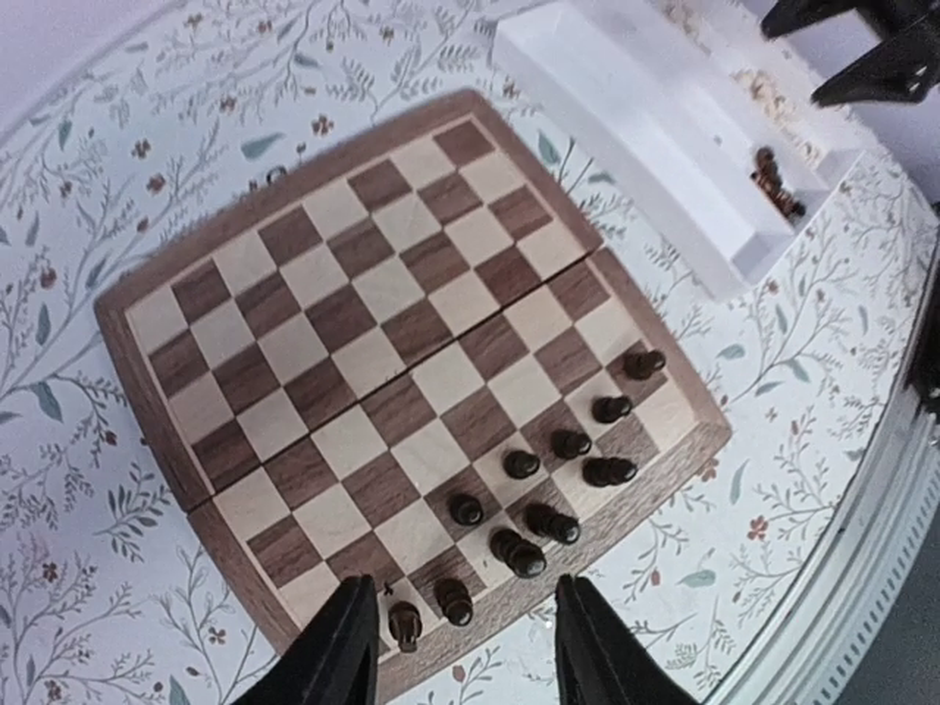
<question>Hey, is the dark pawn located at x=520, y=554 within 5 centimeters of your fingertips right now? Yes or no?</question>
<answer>no</answer>
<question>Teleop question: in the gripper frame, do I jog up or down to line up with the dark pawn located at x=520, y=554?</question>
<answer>down</answer>
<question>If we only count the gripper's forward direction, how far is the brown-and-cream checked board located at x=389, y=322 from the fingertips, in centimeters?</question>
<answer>about 18.3 centimeters</answer>
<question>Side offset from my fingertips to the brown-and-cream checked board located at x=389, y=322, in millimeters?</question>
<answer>42 millimeters left</answer>
